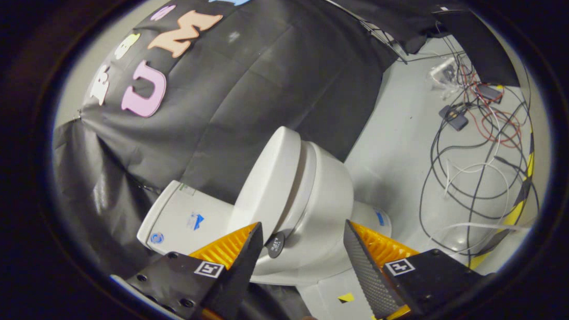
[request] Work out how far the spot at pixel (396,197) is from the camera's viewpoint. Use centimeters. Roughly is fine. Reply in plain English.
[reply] As far as I can tell, the spot at pixel (396,197) is 45 cm from the camera.
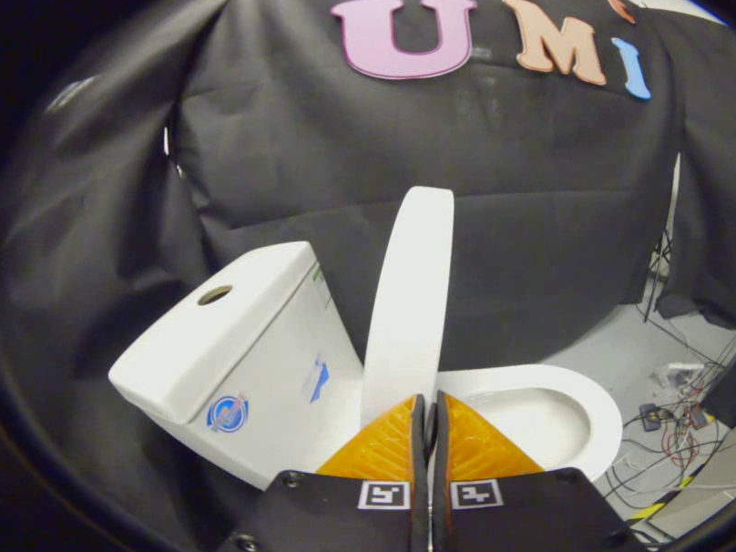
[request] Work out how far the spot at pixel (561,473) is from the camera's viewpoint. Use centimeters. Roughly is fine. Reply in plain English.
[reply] As far as I can tell, the spot at pixel (561,473) is 5 cm from the camera.
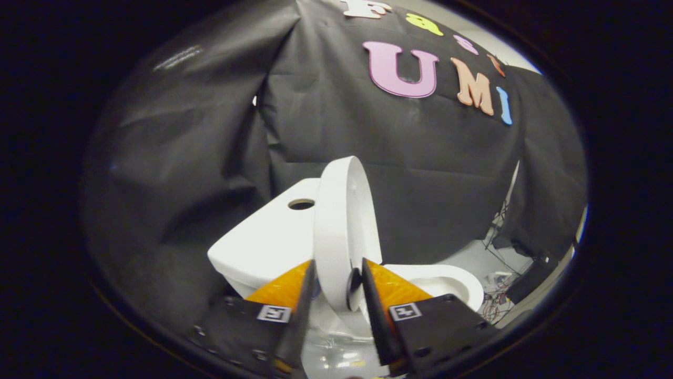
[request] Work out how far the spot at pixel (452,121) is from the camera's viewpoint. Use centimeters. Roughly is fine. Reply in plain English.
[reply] As far as I can tell, the spot at pixel (452,121) is 53 cm from the camera.
